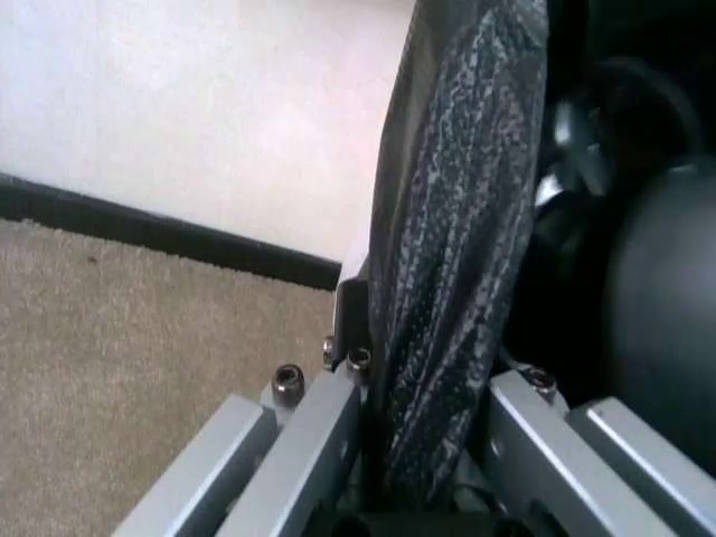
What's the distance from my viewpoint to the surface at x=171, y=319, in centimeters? 48.4
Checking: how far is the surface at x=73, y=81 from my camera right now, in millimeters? 368
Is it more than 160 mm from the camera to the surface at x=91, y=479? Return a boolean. true
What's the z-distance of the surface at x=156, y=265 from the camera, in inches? 20.1
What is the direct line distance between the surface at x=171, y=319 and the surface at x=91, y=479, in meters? 0.164
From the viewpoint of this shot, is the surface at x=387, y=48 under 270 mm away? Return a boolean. false
